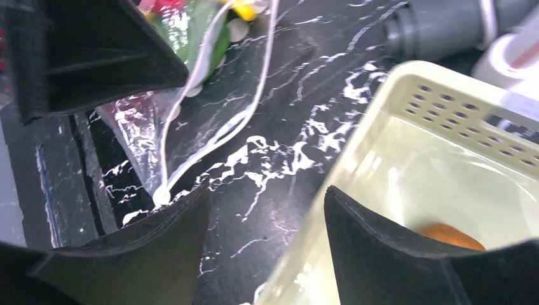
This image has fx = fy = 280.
Side of the gripper the brown oval toy fruit located at (440, 232) is on (as seen in the image): right
The vertical direction in the picture that takes the basket located at (433, 168) to the brown oval toy fruit located at (440, 232) is down.
Answer: to be horizontally centred in the photo, the basket located at (433, 168) moves left.
